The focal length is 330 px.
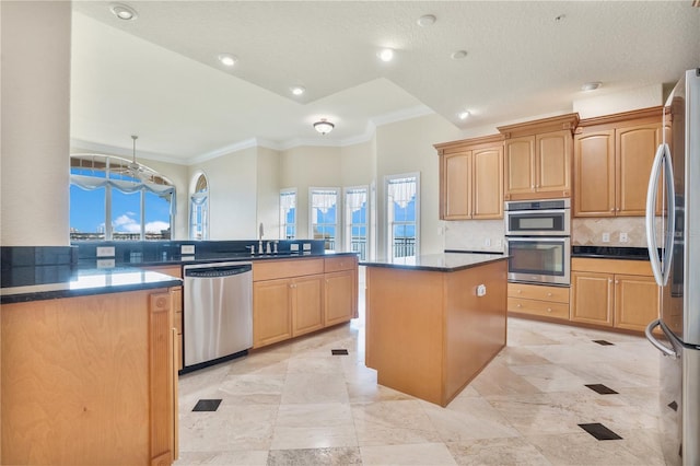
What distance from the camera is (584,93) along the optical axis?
3.86 meters

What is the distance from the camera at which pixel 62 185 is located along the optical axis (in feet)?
5.60

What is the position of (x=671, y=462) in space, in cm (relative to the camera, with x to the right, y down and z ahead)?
(143, 102, 147)

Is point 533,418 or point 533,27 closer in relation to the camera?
point 533,418

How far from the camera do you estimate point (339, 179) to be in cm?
697

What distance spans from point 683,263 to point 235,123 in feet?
20.7

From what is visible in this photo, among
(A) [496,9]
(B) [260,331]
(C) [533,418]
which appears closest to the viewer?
(C) [533,418]

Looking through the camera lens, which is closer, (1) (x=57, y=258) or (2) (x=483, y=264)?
(1) (x=57, y=258)

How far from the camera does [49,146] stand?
167 centimetres

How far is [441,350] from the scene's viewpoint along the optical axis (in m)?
2.15

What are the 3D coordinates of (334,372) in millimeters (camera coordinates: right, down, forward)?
(-129, 1134, 2678)

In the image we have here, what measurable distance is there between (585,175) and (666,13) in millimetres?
1848

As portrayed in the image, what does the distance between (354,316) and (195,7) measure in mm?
3376

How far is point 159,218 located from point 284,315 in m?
7.21

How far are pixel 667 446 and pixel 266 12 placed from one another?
339cm

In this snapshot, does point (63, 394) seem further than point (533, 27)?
No

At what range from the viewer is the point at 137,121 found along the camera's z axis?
6.05 meters

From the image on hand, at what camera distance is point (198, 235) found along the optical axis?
9039 millimetres

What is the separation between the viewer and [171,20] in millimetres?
2412

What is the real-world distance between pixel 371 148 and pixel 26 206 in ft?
17.8

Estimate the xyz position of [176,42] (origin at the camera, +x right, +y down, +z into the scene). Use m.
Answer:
(-1.41, -1.56, 2.69)

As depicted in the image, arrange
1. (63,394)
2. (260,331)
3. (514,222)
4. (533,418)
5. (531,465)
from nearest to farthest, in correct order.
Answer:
(63,394)
(531,465)
(533,418)
(260,331)
(514,222)

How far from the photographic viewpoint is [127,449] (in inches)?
52.6
